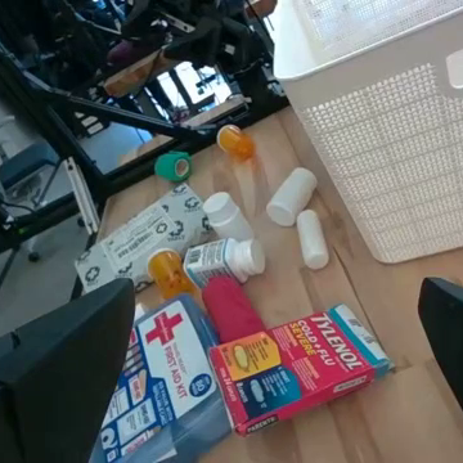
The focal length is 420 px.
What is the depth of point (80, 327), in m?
0.078
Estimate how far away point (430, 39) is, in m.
0.251
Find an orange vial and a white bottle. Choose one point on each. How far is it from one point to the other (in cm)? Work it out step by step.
Orange vial: at (234, 142), depth ≈ 67.9 cm
White bottle: at (232, 257), depth ≈ 45.3 cm
Gap across the image ≈ 17.2 cm
Depth gap = 67.9 - 45.3 = 22.6 cm
Straight-line distance = √(gap across the image² + depth gap²) = √(17.2² + 22.6²) = 28.4 cm
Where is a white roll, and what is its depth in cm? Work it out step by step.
Pixel: (292, 197)
Opposite edges: (274, 222), (309, 171)
Span in the image = √((309 - 274)² + (222 - 171)²) = 62 px
Actual span ≈ 7.8 cm
Depth = focal length × actual span / span in the image = 420 × 7.8 / 62 = 52.8 cm
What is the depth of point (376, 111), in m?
0.286
